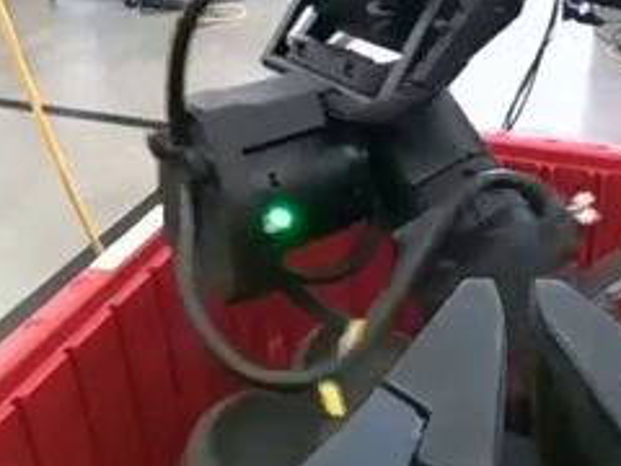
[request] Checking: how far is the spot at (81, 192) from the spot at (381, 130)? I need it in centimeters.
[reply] 238.7cm
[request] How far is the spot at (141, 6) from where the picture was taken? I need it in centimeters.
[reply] 406.8cm
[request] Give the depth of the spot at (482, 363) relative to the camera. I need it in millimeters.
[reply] 79mm
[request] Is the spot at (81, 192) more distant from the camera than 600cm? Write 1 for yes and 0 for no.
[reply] 0
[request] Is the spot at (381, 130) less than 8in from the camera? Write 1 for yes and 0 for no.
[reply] 0
